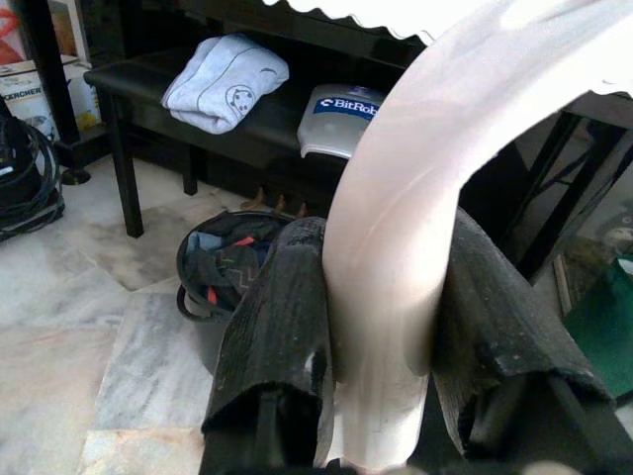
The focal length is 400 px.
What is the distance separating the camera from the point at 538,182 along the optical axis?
3.313 ft

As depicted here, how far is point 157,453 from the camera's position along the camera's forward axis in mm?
730

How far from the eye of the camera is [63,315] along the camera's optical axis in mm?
911

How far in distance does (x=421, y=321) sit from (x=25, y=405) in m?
0.96

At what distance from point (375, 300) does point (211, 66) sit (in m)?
0.82

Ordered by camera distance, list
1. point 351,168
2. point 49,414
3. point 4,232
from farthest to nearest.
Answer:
point 4,232 → point 49,414 → point 351,168

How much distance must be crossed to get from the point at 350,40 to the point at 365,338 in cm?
70.8

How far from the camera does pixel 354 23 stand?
670mm

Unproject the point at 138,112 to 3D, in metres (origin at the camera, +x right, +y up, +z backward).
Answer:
(-0.383, 0.248, -0.850)

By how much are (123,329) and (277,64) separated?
67.3 centimetres

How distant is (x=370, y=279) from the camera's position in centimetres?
6.2

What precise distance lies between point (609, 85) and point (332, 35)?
0.44 m

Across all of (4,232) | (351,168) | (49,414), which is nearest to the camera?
(351,168)

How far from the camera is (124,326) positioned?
0.91 meters

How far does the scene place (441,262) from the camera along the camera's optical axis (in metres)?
0.06

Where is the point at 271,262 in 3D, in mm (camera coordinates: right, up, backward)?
(-9, -6, -74)

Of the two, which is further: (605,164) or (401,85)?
(605,164)

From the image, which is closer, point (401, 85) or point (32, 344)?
point (401, 85)

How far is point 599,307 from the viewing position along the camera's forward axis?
1.01 meters

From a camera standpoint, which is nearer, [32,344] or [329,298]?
[329,298]

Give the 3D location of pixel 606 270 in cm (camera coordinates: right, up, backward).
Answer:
(73.6, -10.6, -103.9)

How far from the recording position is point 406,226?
0.184 ft

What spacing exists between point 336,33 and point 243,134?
24.5 cm
